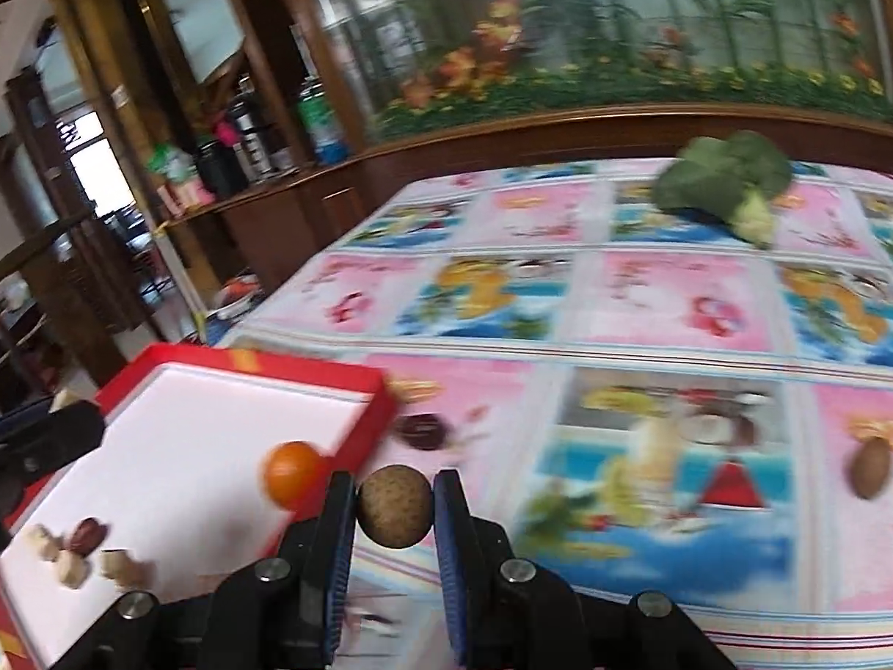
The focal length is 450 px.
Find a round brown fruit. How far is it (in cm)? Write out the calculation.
Position in the image: (393, 509)
Edge pixels: (395, 464), (395, 548)
Size in pixels = 548 - 464 = 84 px
Actual size: about 2.3 cm
Depth = focal length * actual size / size in pixels = 450 * 2.3 / 84 = 12.3 cm
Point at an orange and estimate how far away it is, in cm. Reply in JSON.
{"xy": [291, 470], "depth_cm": 20.1}
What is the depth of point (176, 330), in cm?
283.1
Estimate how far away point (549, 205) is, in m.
0.434
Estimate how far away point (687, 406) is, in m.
0.190
